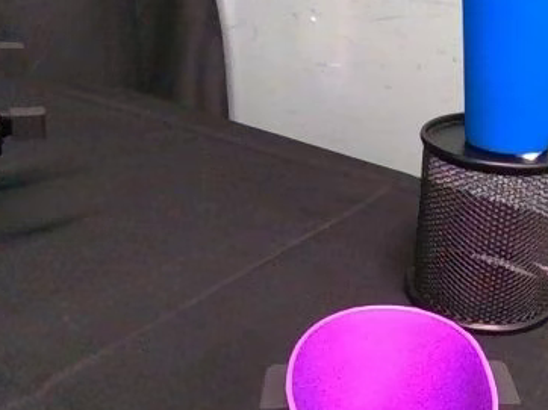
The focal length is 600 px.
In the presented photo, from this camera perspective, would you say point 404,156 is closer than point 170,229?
No

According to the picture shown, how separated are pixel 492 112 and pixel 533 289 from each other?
99 millimetres

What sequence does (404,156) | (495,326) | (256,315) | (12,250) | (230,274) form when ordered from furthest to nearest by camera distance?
1. (404,156)
2. (12,250)
3. (230,274)
4. (256,315)
5. (495,326)

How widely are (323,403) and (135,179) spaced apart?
0.384m

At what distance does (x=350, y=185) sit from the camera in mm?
501

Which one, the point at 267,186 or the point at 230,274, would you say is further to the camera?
the point at 267,186

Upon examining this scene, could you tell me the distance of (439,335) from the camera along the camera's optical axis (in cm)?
15.9

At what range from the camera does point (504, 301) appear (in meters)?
0.306

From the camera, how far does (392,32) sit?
0.810 meters

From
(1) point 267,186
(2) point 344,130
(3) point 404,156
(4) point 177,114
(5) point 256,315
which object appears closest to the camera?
(5) point 256,315

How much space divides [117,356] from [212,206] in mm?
179

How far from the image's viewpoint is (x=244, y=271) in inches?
14.93

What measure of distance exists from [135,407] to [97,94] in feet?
1.893

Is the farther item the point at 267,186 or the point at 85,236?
the point at 267,186

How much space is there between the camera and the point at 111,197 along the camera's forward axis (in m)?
0.489

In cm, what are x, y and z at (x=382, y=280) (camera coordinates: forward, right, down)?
(36.5, 6.7, 4.7)

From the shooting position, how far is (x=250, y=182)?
1.680ft

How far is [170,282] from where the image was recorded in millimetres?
371

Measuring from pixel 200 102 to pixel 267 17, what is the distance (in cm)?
19.3

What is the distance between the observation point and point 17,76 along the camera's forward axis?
862 millimetres

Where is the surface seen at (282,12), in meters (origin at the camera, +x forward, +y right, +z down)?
(0.956, 0.014, -0.309)

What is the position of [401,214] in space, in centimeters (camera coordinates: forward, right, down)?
(45.0, 9.8, 0.7)

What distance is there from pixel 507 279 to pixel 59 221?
0.315 meters
